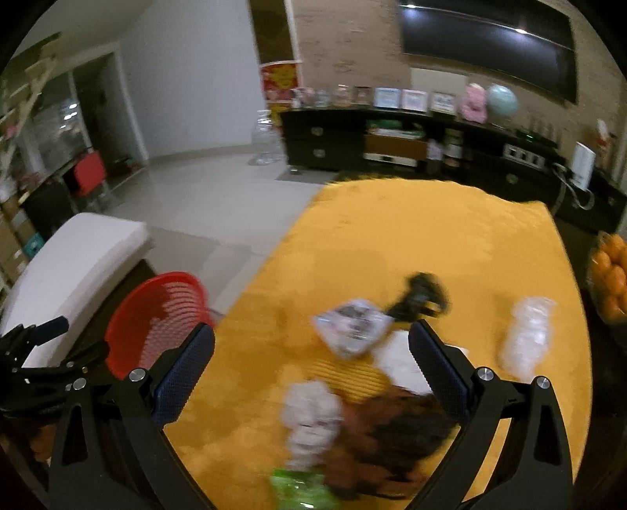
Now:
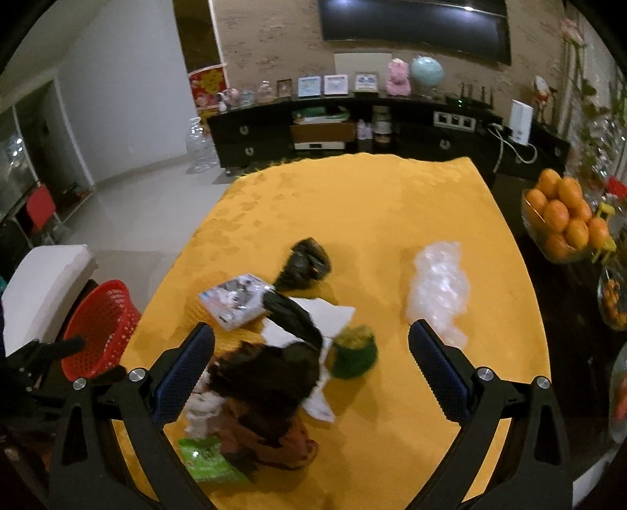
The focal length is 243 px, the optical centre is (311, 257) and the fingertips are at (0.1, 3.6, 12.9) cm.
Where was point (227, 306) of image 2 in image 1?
[344, 334]
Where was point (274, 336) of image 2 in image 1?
[400, 375]
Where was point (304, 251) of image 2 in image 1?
[422, 285]
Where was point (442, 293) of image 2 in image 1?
[536, 345]
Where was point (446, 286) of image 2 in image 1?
[540, 339]
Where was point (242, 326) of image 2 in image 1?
[359, 356]
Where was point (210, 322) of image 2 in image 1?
[318, 346]
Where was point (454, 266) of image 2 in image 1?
[548, 322]
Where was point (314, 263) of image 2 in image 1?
[431, 299]
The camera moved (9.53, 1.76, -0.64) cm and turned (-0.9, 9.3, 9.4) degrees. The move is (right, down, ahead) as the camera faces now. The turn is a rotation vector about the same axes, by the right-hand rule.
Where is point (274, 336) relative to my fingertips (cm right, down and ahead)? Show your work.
In image 1: (400, 375)
Lens distortion: too large to triangulate
Estimated depth ≈ 23.4 cm
Right of the camera ≈ -3.8 cm
Down from the camera ≈ 8.0 cm
Offset = (right, down, depth) - fingertips = (-3.8, 8.0, 23.4) - (0.1, 3.6, 12.9) = (-3.9, 4.4, 10.5) cm
Between the fingers? no
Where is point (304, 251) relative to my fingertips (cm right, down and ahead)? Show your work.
In image 1: (422, 285)
Lens distortion: too large to triangulate
Estimated depth ≈ 27.3 cm
Right of the camera = (x - centre x) × depth / focal length = (304 - 311) × 27.3 / 243 = -0.8 cm
Down from the camera = (y - centre y) × depth / focal length = (251 - 257) × 27.3 / 243 = -0.7 cm
Offset = (right, down, depth) - fingertips = (-0.8, -0.7, 27.3) - (0.1, 3.6, 12.9) = (-0.9, -4.3, 14.4) cm
Between the fingers? no
